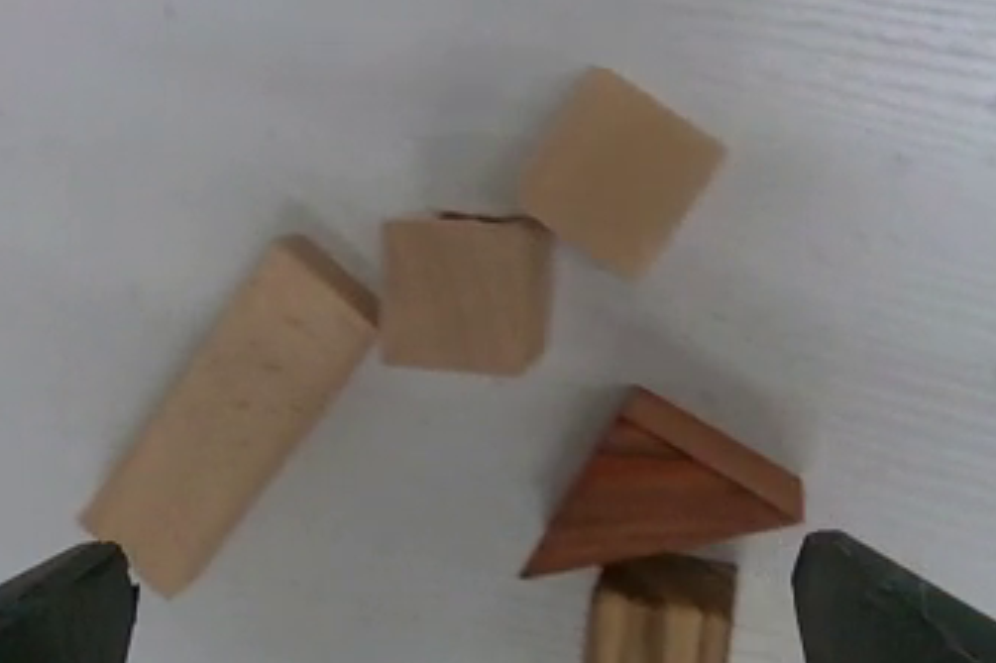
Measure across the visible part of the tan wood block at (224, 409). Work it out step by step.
Real span ≈ 3.0 cm
Endpoints: (179, 377), (288, 455)
Apparent span = √((288 − 179)² + (455 − 377)²) = 134 px
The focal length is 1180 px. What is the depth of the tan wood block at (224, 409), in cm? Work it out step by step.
Depth = focal length × real span / apparent span = 1180 × 3.0 / 134 = 26.4 cm
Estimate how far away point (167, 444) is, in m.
0.270
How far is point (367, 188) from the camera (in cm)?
26.0
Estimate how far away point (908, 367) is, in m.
0.243
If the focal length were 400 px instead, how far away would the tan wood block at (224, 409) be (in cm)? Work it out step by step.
Depth = focal length × real span / apparent span = 400 × 3.0 / 134 = 9.0 cm
